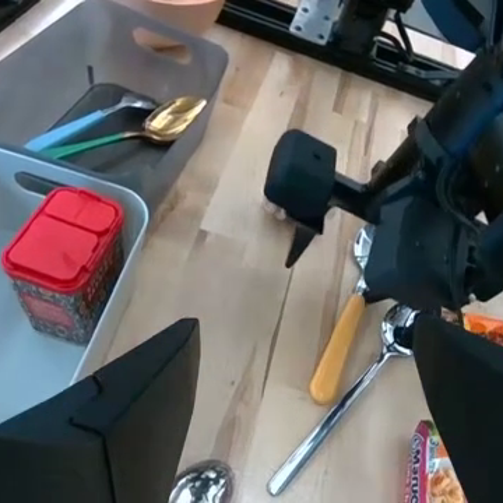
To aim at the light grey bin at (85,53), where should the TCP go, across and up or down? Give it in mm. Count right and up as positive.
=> [-183, +90]
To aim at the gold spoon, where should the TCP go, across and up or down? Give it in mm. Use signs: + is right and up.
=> [-101, +32]
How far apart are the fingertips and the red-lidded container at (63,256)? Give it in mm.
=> 185
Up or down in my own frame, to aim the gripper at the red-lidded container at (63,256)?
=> down
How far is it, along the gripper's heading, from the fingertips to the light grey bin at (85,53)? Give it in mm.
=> 364
